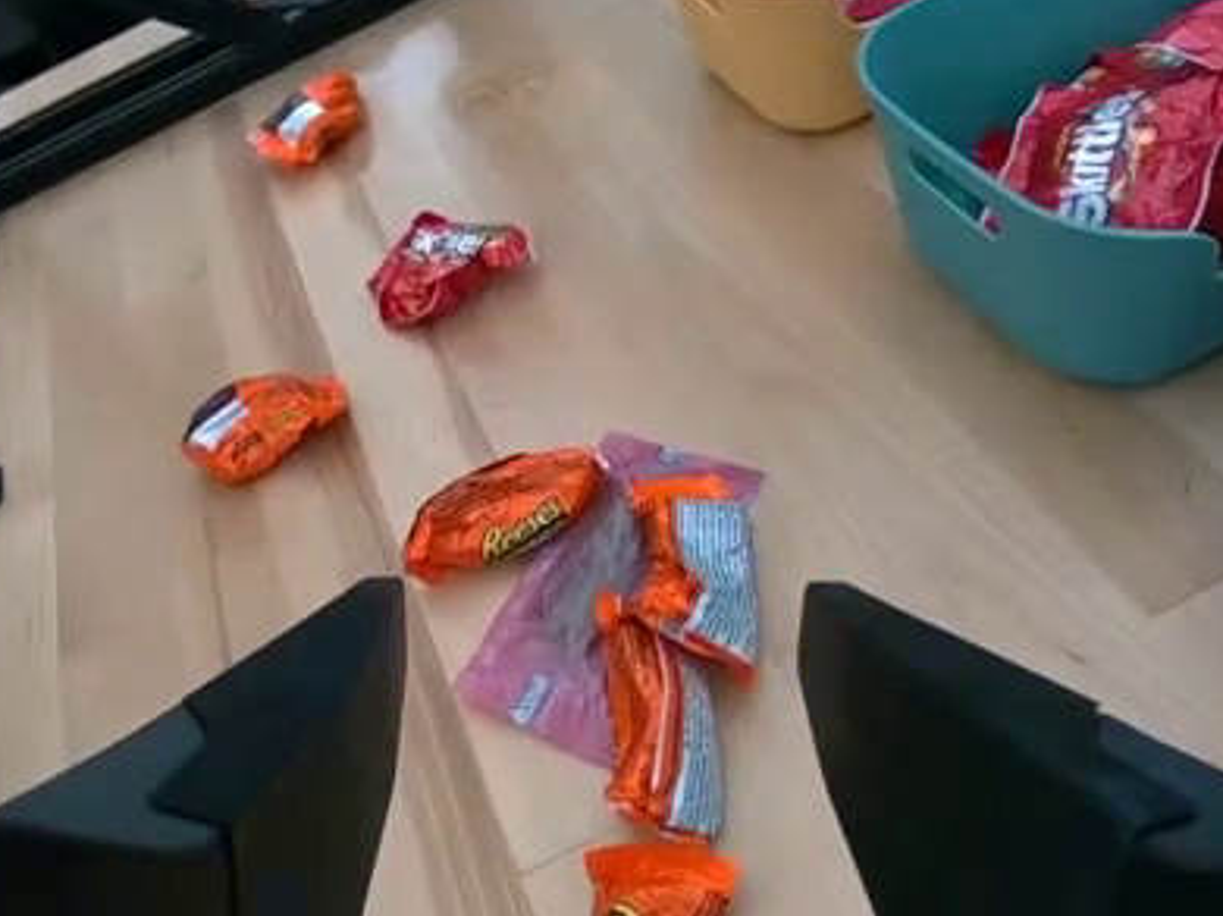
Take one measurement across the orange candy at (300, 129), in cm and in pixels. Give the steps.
Actual size ≈ 6.7 cm
Endpoints: (268, 155), (357, 85)
Size in pixels = √((357 - 268)² + (155 - 85)²) = 113 px
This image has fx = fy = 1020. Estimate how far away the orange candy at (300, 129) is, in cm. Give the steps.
Depth = focal length × actual size / size in pixels = 1020 × 6.7 / 113 = 60.5 cm
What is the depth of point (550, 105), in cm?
53.3
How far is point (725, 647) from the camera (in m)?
0.29
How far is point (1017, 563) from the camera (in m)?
0.30
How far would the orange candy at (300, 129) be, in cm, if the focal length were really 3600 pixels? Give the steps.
Depth = focal length × actual size / size in pixels = 3600 × 6.7 / 113 = 213.5 cm
